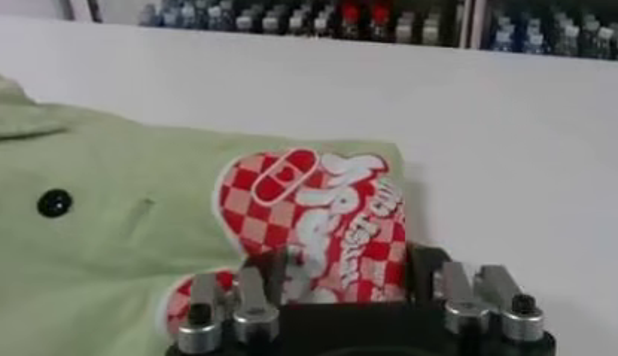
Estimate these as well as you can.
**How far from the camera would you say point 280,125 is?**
about 0.352 metres

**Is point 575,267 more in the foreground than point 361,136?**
yes

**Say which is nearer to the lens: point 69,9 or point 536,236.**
point 536,236

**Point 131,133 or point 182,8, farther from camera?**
point 182,8

